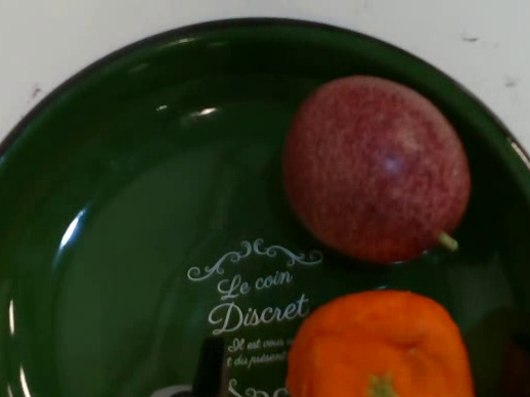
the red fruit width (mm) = 63
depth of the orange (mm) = 183
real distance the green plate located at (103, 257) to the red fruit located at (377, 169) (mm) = 119
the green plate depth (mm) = 251
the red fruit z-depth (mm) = 191
